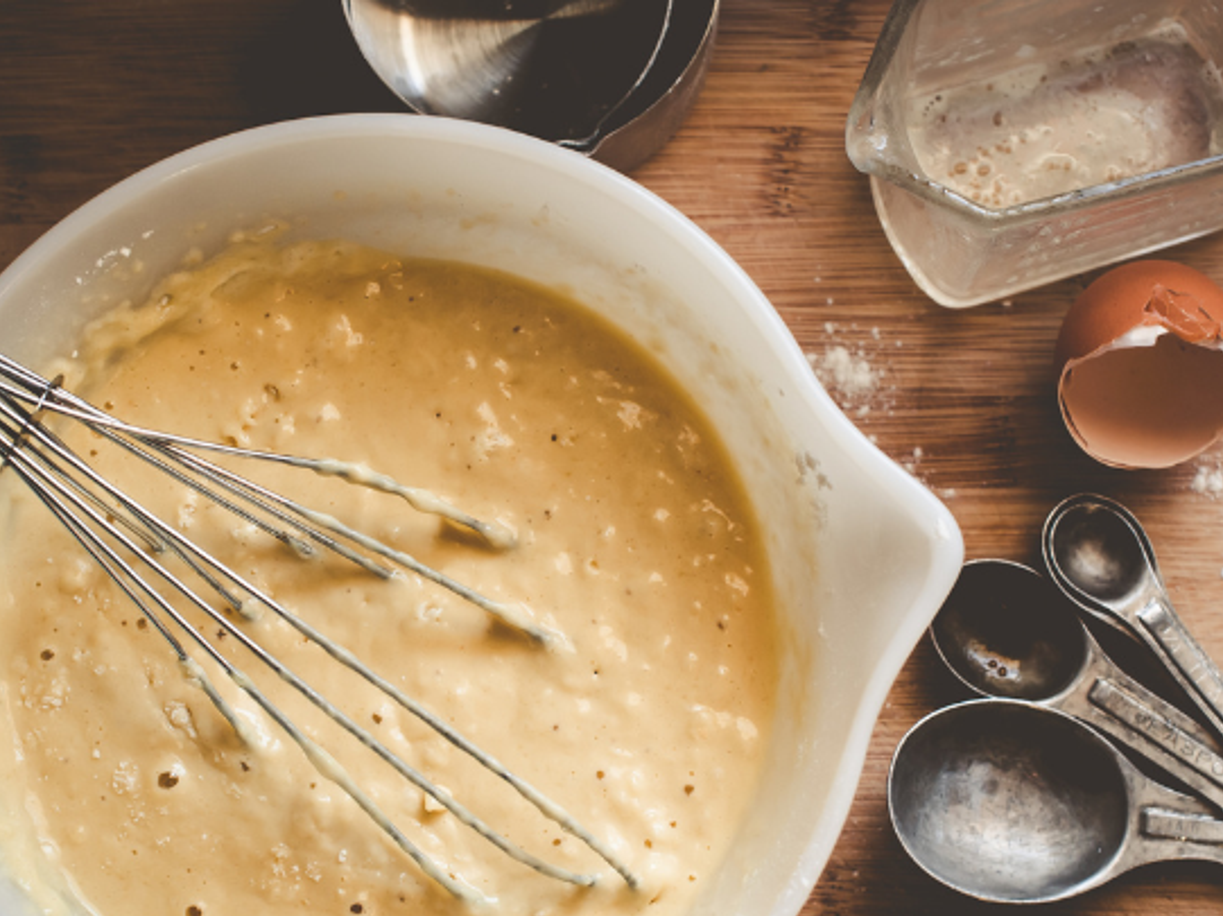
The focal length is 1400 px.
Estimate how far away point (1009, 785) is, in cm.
30.6
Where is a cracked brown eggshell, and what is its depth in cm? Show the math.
Location: (1151, 365)
Opposite edges: (1117, 467), (1185, 265)
Size in pixels = sqrt((1185 - 1117)^2 + (467 - 265)^2) = 213 px
Real size ≈ 4.5 cm
Distance = focal length * real size / size in pixels = 1400 * 4.5 / 213 = 29.6 cm
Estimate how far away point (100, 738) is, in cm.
30.0
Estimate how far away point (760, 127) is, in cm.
31.2
